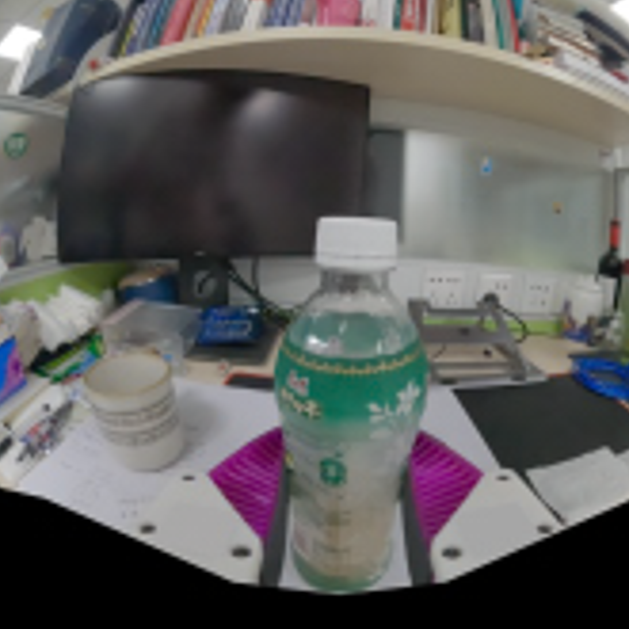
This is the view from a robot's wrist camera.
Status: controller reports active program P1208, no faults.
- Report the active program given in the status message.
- The active program is P1208.
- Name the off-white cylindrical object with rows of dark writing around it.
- A cup
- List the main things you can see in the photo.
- Bottle, cup, monitor, books, shelf, pens, papers, power sockets, cable
- camera to the dark monitor @ (211, 165) distance pls
Roughly is fine. Say it as you would aloud.
- Forty-eight centimetres.
- The surface at (524, 394) is it farther from camera than the surface at (375, 150)? True or false?
- False.
- How far off is the surface at (497, 318) from the dark monitor @ (211, 165)? Roughly is fine. Say it as you would aloud.
- Fifty-seven centimetres.
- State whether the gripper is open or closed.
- Closed around a bottle
